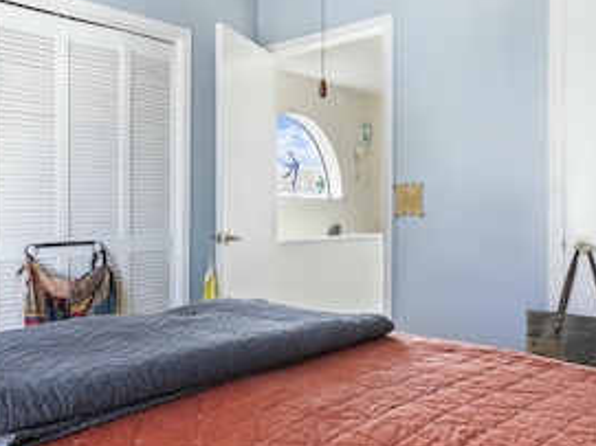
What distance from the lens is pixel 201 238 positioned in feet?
11.4

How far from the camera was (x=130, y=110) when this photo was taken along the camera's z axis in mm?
3085

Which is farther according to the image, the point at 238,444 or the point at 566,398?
the point at 566,398

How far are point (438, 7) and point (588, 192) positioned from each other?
1073mm

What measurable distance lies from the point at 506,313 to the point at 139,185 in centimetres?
184

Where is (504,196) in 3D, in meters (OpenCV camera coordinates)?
(0.86, -0.12, 2.99)

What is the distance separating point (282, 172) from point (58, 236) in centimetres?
363

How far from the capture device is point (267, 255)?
11.9 feet

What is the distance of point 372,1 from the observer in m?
3.32

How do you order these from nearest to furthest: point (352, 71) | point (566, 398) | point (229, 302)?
1. point (566, 398)
2. point (229, 302)
3. point (352, 71)

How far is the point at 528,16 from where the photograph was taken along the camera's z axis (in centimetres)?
291

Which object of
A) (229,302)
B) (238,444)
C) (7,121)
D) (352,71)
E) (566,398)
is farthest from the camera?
(352,71)

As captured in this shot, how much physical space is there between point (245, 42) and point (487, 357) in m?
2.28

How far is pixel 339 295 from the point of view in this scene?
15.8 feet

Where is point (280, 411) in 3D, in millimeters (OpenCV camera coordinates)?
(-43, 338, 1115)

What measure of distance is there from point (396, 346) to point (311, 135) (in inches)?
192

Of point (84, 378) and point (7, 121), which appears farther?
point (7, 121)

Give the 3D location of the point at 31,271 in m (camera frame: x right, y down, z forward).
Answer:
(-1.22, 0.23, 2.56)

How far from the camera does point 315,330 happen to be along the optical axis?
5.05ft

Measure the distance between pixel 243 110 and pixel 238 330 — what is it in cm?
216

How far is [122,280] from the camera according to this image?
3060 millimetres

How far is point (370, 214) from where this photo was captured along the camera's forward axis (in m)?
6.91
